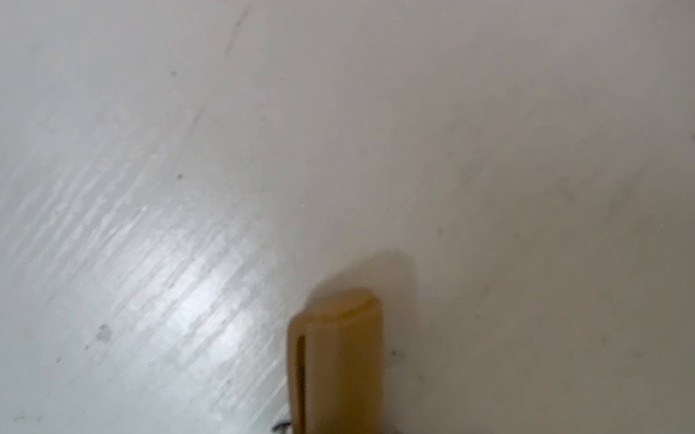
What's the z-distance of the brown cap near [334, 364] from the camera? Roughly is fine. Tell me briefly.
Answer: Around 8 centimetres.
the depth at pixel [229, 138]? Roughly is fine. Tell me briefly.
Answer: Depth: 9 centimetres.
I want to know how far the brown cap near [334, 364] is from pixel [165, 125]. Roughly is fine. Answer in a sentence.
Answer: They're about 5 centimetres apart.
